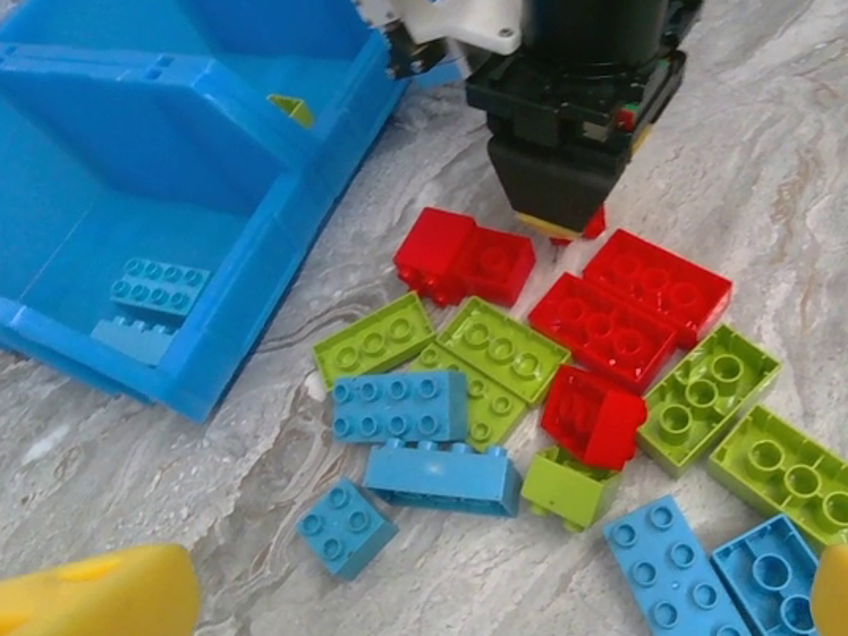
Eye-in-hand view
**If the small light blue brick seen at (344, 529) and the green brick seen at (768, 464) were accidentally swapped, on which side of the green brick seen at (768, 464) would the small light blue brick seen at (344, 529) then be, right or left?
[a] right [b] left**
[a]

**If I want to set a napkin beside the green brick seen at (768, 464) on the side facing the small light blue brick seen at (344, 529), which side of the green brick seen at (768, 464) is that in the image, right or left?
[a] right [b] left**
[b]

